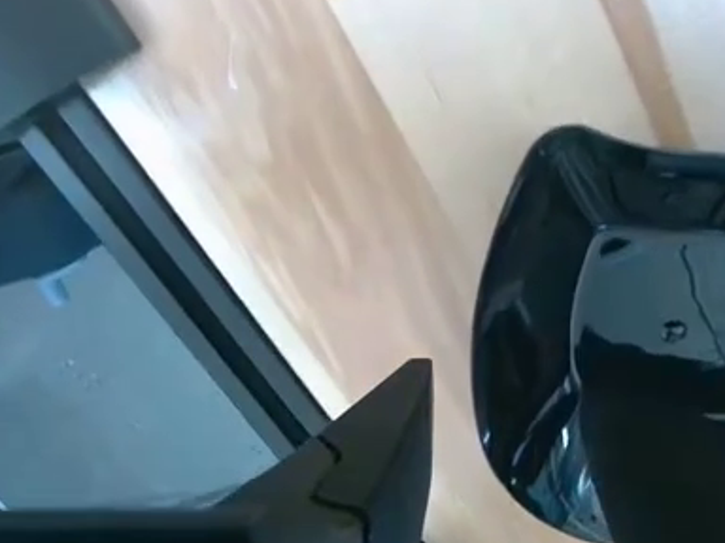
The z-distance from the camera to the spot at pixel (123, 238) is 15.2 cm.
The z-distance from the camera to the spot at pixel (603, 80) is 11.1 cm.
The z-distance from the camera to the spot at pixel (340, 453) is 7.2 cm.
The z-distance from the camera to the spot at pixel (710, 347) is 9.3 cm.
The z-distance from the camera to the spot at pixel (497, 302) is 10.4 cm.
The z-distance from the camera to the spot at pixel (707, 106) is 10.8 cm.
